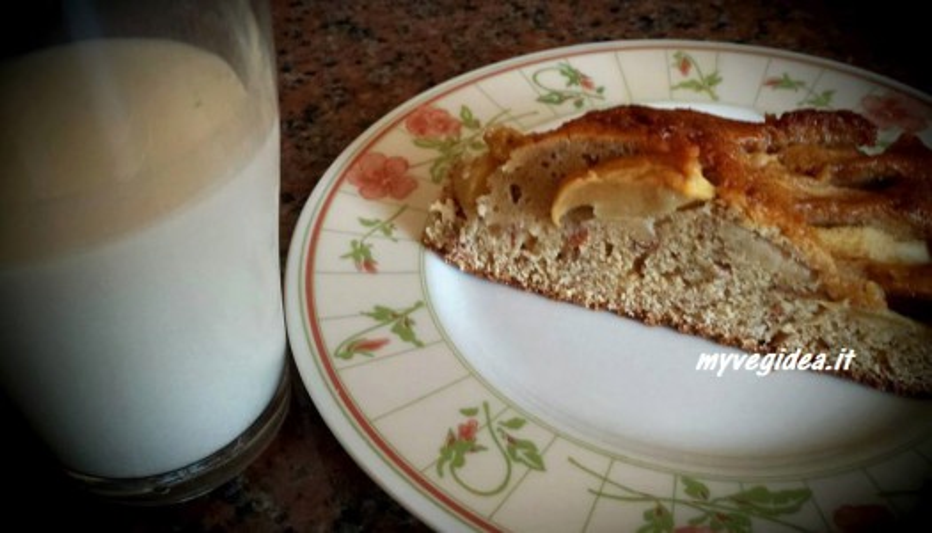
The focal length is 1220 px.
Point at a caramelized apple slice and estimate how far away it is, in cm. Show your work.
Position in the image: (634, 187)
Endpoints: (554, 198), (703, 176)
Apparent size = sqrt((703 - 554)^2 + (198 - 176)^2) = 151 px
True size ≈ 3.8 cm
Distance from the camera = focal length * true size / apparent size = 1220 * 3.8 / 151 = 30.7 cm
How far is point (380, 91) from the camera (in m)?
0.392
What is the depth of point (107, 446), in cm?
25.9
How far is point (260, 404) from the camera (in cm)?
27.8
